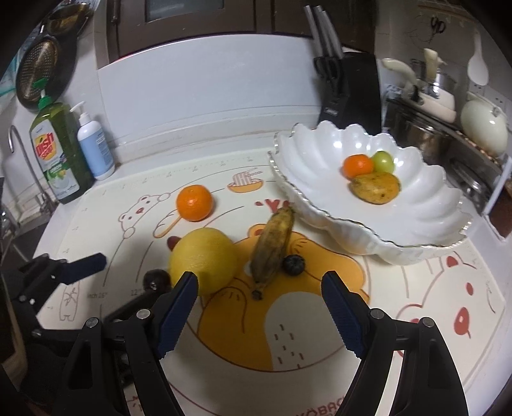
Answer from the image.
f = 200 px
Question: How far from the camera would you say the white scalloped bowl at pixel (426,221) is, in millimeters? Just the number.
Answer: 204

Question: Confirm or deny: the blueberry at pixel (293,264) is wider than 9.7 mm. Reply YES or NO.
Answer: YES

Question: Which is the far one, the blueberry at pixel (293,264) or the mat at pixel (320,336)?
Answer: blueberry

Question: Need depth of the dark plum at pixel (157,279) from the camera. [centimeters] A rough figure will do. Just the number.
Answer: 16

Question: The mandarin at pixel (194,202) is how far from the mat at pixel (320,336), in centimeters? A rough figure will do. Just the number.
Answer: 19

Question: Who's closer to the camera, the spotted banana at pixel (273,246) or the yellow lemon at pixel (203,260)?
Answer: yellow lemon

